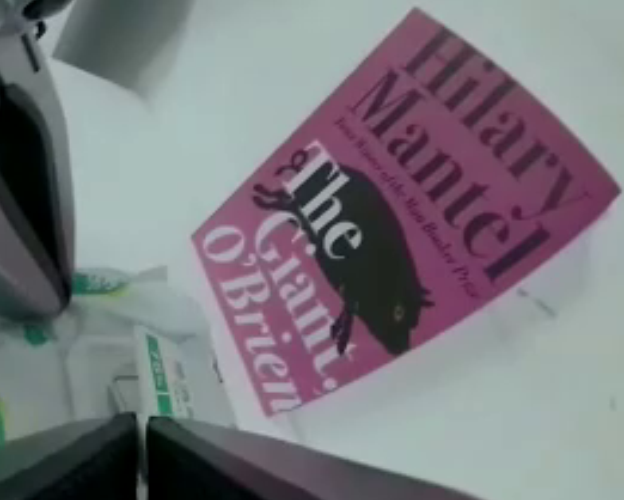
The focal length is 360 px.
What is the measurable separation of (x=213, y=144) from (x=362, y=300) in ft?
0.692

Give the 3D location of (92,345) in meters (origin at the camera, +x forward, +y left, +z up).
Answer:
(0.119, 0.082, -0.039)

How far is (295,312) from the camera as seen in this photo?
0.245 meters

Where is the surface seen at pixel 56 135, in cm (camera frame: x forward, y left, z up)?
(11.1, 9.5, 4.7)

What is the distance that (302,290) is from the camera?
0.244 meters

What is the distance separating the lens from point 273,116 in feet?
1.011

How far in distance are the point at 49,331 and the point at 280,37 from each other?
31.4 cm

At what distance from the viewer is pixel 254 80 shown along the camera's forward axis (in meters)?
0.322

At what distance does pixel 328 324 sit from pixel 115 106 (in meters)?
0.320

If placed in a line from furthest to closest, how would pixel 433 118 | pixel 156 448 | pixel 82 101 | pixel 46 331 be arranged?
pixel 82 101
pixel 433 118
pixel 46 331
pixel 156 448

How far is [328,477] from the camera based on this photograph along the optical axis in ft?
0.243

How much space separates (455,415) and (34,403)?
222mm

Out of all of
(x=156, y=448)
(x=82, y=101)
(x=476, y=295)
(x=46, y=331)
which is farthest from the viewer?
(x=82, y=101)

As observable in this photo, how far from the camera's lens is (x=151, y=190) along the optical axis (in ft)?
0.985

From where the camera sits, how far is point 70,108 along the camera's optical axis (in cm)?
27.7

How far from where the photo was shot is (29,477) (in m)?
0.049

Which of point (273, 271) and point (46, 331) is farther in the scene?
point (273, 271)

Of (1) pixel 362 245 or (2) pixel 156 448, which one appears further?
(1) pixel 362 245

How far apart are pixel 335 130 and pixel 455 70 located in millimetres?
82

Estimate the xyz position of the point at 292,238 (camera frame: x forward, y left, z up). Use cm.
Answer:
(25.3, 1.3, 0.8)

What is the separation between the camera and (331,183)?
9.66 inches

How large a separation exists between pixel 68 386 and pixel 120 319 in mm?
42

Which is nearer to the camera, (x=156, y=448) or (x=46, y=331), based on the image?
(x=156, y=448)
